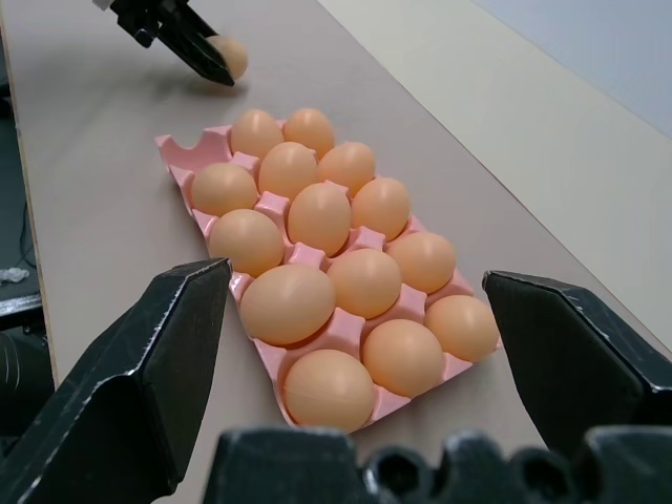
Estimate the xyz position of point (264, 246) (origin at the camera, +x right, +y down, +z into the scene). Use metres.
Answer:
(-0.036, -0.002, 0.227)

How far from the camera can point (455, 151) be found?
1.362 feet

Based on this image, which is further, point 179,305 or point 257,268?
point 257,268

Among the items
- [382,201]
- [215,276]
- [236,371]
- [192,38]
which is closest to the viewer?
[215,276]

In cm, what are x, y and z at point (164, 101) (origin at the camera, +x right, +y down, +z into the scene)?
(-15.0, -13.4, 37.1)

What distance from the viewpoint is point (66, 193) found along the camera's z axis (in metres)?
0.277

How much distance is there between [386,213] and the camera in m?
0.270

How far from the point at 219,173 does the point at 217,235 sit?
5.0 cm

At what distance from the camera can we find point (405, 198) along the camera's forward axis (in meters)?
0.279

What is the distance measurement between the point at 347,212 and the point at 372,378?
0.102 m

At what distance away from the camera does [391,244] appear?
10.62 inches

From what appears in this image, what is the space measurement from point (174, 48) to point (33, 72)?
12.8 cm

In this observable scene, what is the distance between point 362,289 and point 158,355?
167 millimetres

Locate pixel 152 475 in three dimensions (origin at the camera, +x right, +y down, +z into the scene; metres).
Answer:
(-0.028, 0.035, 0.064)

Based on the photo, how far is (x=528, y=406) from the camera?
0.083 m

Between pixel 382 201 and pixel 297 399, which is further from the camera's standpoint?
pixel 382 201

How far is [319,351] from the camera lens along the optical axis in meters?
0.200

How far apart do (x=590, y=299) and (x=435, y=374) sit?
147 millimetres

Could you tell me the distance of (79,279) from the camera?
23.8 cm

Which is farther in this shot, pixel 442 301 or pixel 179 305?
pixel 442 301

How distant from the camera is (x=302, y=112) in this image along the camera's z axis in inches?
12.55

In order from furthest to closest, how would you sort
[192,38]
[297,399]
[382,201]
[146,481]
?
[192,38]
[382,201]
[297,399]
[146,481]

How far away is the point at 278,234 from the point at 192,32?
0.734 ft
